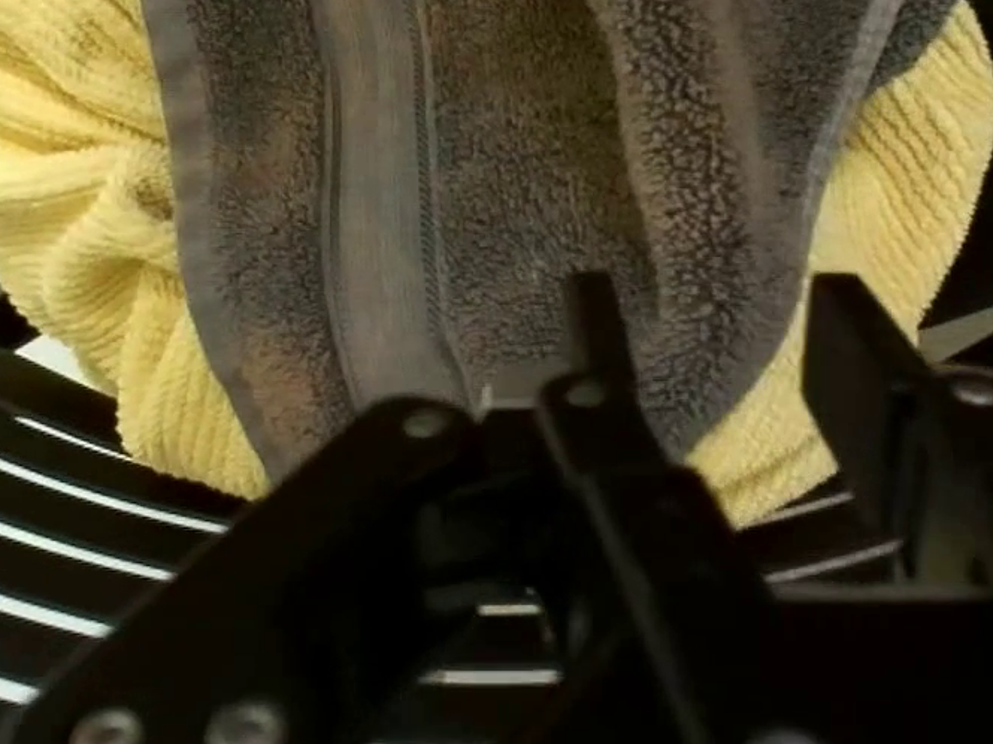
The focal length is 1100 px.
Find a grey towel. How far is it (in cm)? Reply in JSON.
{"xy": [524, 56], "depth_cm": 33.2}
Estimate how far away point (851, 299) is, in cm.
15.5
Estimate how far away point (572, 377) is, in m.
0.130
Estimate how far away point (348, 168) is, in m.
0.335
